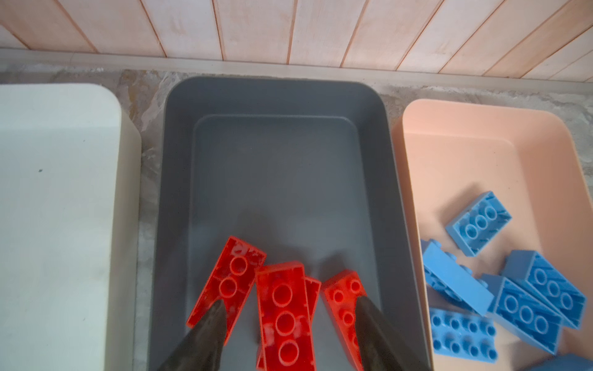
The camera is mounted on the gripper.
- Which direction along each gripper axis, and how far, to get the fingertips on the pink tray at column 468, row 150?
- Right 8.1 inches / up 0.8 inches / forward 6.6 inches.
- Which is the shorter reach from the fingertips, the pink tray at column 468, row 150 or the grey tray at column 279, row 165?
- The grey tray.
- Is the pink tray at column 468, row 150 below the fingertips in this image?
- No.
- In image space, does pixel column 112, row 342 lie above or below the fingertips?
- Below.
